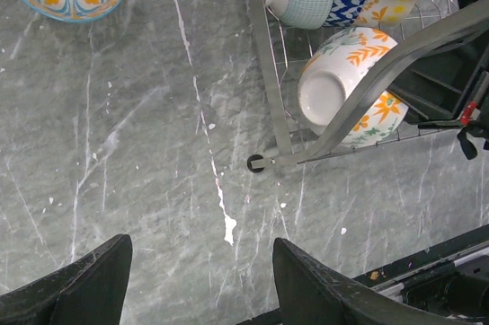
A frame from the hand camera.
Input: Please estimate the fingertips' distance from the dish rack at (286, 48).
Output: 40.2 cm
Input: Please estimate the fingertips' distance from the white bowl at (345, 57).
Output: 26.1 cm
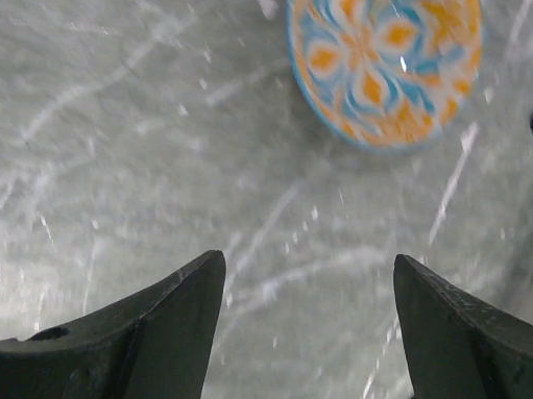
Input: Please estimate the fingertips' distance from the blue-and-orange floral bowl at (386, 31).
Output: 18.4 cm
